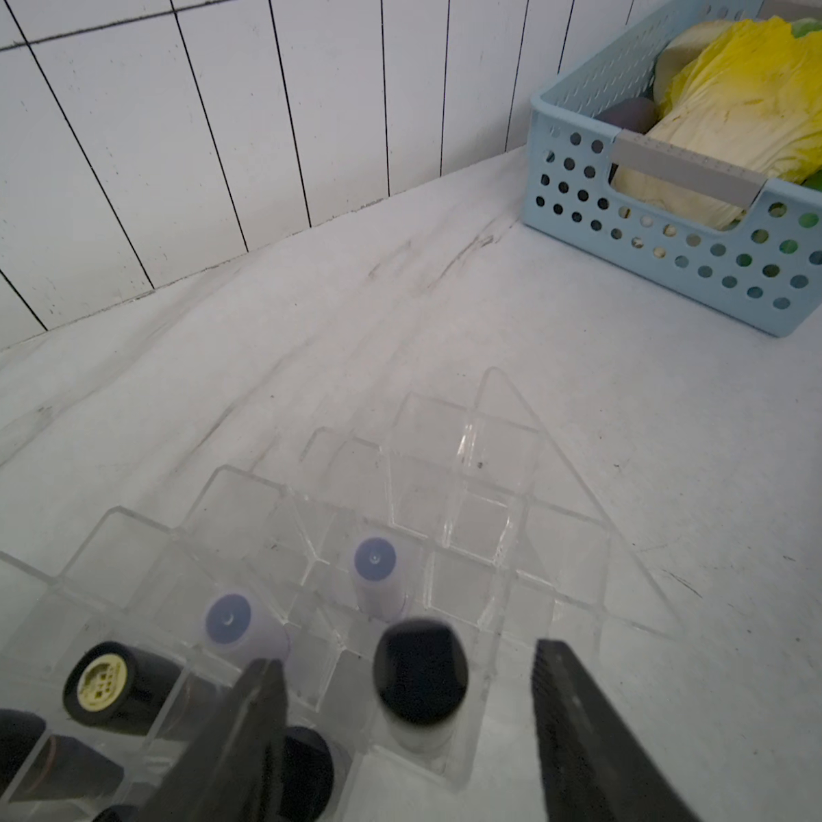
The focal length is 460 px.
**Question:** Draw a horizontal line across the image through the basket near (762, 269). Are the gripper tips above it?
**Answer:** no

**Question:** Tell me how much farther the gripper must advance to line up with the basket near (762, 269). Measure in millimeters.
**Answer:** 204

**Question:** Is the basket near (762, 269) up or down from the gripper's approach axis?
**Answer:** up

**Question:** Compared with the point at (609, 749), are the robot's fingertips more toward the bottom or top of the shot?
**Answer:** top

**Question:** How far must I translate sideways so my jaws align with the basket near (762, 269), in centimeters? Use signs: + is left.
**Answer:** -21.4

